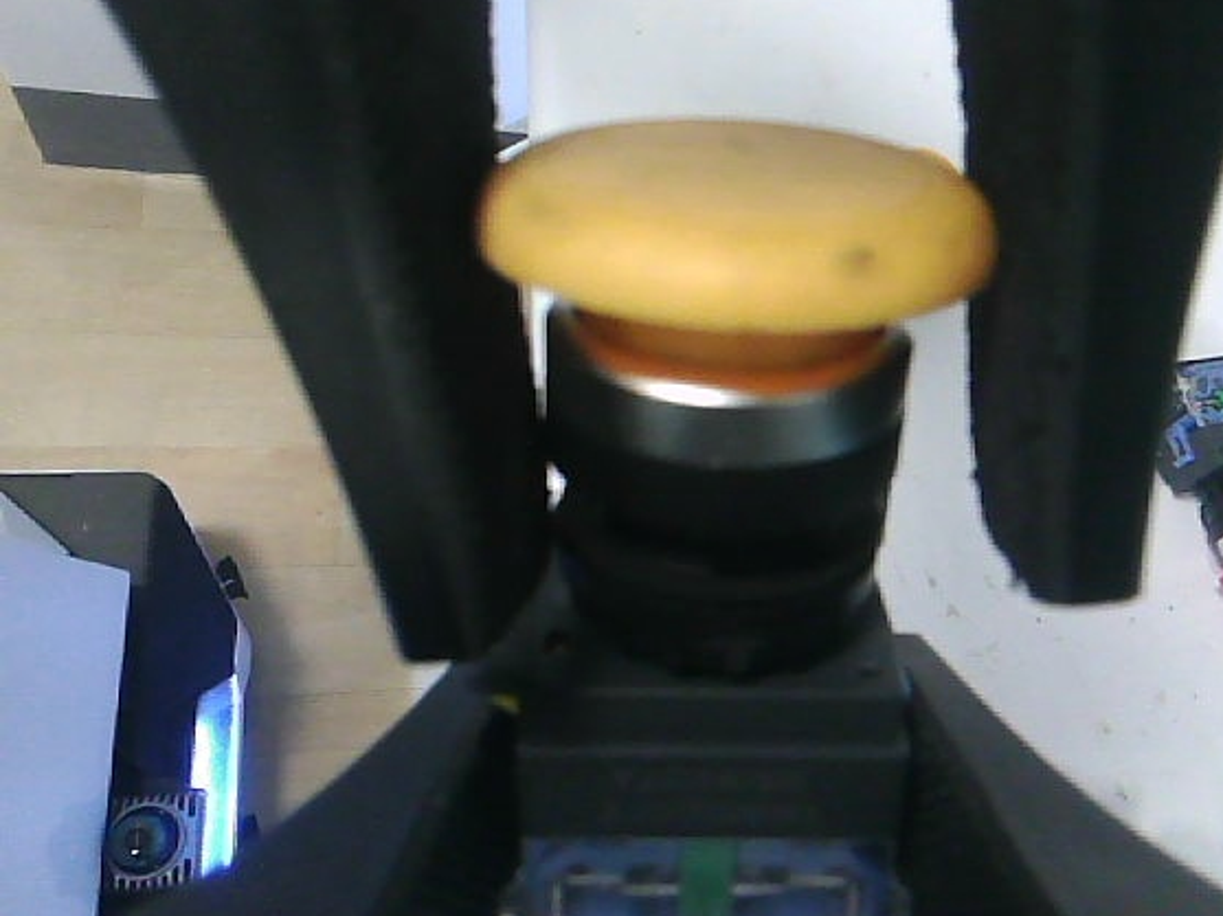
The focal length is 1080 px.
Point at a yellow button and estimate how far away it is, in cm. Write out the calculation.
Position in the image: (690, 225)
Endpoints: (479, 227), (993, 227)
Size in the image = 993 - 479 = 514 px
Real size ~ 3.5 cm
Distance from the camera = focal length * real size / size in the image = 1080 * 3.5 / 514 = 7.4 cm
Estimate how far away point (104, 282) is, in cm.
114.0
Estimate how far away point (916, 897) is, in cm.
9.5
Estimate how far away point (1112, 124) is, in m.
0.063
